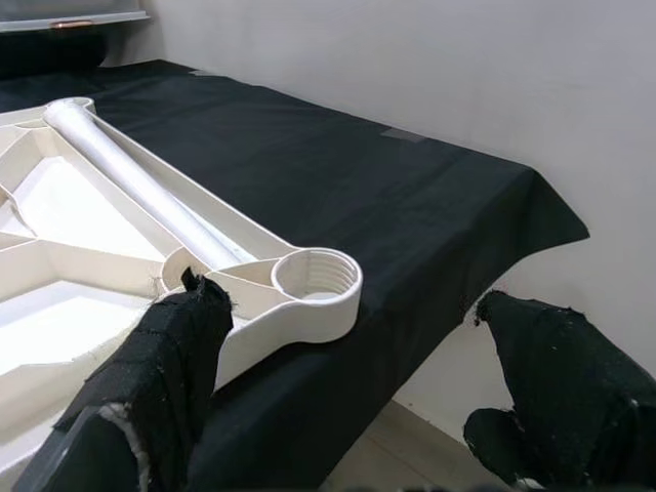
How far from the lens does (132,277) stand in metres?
0.257

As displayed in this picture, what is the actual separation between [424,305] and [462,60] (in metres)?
0.363

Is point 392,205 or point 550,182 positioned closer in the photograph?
point 392,205

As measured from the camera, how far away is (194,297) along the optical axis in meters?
0.088

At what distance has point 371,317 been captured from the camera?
28.5 centimetres

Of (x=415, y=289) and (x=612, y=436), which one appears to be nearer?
(x=612, y=436)

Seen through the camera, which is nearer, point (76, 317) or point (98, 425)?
point (98, 425)

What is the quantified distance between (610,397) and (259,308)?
0.198 m

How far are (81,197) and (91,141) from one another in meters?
0.056

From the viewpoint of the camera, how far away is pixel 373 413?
310mm

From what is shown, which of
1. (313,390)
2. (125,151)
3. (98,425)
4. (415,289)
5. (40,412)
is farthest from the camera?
(125,151)

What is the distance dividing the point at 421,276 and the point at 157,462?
0.927ft

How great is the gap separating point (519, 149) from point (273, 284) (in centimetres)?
43.5

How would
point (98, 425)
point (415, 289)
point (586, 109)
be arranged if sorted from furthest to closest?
point (586, 109) > point (415, 289) > point (98, 425)

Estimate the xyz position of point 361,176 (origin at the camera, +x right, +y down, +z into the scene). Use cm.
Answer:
(3.3, -7.7, 46.4)

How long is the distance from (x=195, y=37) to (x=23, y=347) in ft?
2.543

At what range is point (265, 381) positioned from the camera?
237 mm

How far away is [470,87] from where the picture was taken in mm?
547

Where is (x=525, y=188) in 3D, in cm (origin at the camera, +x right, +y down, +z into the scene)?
(22.9, -6.9, 49.3)

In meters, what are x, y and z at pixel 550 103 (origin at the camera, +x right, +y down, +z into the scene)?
(0.263, -0.172, 0.499)

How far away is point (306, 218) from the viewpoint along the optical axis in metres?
0.386

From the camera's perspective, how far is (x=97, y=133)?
390mm

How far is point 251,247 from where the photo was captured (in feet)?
1.025
